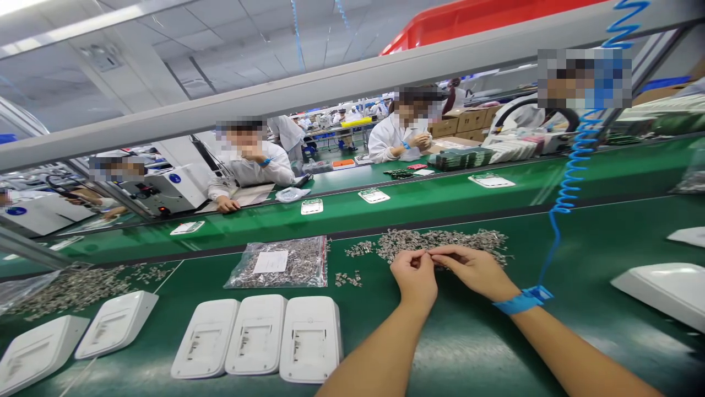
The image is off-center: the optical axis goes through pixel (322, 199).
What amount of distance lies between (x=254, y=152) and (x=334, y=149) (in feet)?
13.385

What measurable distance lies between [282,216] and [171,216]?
0.624 metres

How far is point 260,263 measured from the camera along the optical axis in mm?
452

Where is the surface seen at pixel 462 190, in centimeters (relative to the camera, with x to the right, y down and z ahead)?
(92.6, -8.0, 114.8)

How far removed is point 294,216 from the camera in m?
1.263

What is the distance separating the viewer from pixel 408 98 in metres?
0.899

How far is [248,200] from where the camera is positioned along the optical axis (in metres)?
0.958

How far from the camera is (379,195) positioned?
705 mm

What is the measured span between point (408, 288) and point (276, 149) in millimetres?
1000

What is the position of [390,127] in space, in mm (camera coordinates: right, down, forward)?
(408, -571, 1035)

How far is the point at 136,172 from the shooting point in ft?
3.670

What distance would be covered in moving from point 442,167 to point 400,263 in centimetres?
75.3

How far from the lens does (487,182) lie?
0.660 meters

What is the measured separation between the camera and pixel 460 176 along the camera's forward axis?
109.7cm

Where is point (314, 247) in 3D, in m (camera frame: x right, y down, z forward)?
(-0.024, 0.180, 0.488)

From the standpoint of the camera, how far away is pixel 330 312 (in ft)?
0.989
